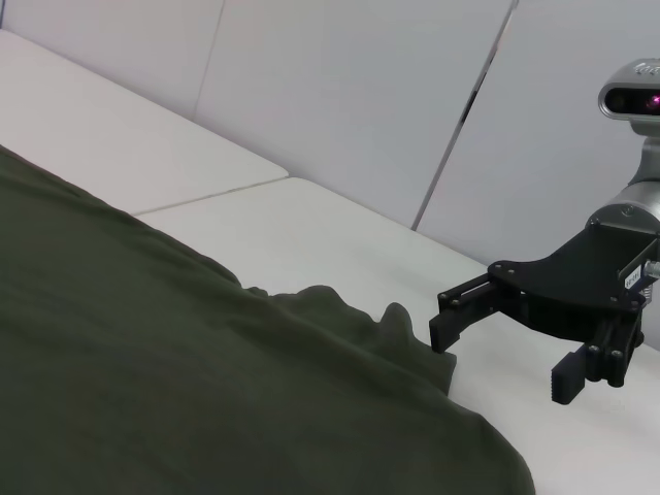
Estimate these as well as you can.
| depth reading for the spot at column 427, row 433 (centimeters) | 42.8 |
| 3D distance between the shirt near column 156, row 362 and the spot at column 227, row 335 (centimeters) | 6.2 |
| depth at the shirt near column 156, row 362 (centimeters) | 39.7 |
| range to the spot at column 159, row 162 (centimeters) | 73.1 |
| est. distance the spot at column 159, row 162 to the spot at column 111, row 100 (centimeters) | 21.6 |
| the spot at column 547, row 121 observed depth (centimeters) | 77.1 |
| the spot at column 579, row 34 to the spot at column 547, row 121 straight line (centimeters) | 10.2 |
